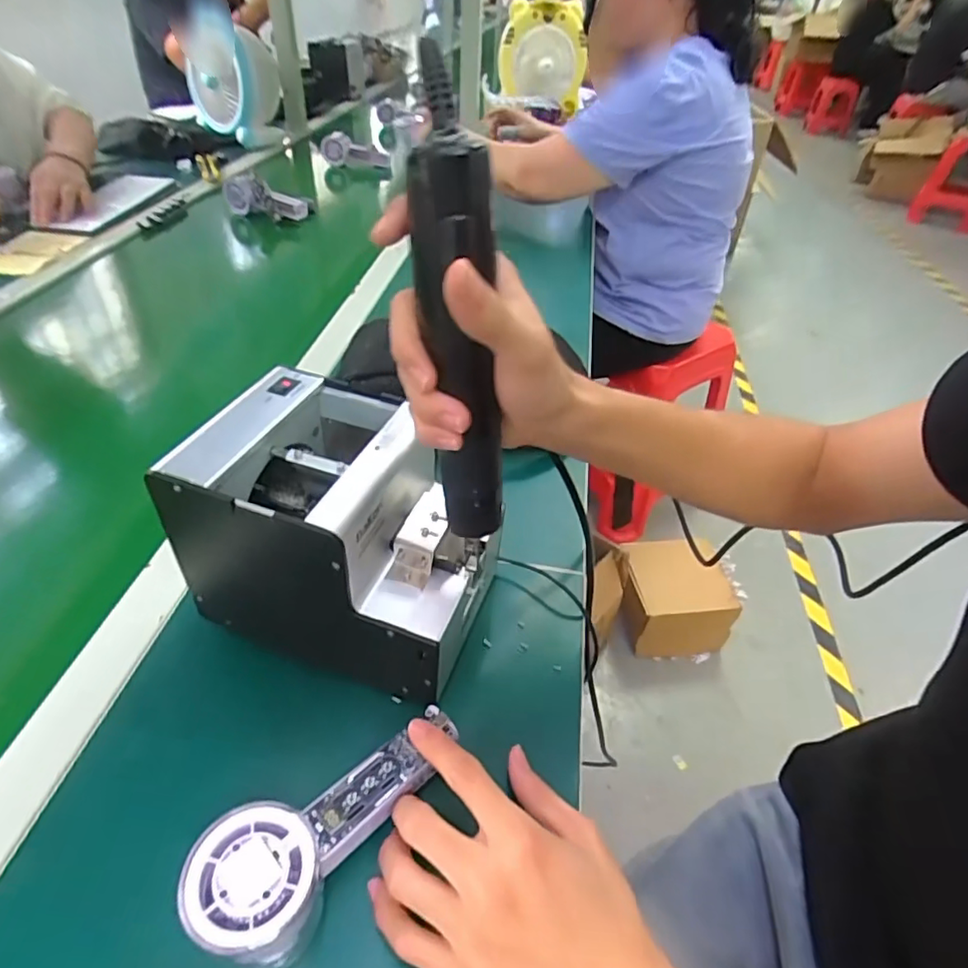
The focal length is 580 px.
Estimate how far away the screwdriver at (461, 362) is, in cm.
27.9
